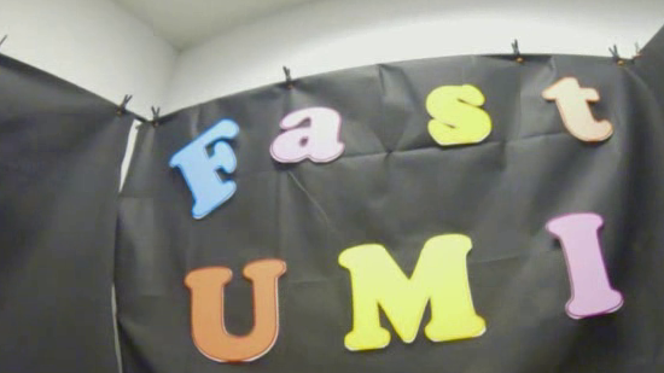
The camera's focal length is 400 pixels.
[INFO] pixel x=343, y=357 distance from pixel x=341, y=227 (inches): 15.9
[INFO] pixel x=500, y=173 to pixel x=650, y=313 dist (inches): 23.5
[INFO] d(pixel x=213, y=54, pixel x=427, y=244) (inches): 97.2
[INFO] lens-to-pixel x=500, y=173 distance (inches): 40.8
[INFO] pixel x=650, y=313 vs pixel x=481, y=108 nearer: pixel x=650, y=313
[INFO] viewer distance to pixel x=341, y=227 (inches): 42.9
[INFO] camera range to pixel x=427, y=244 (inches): 38.6
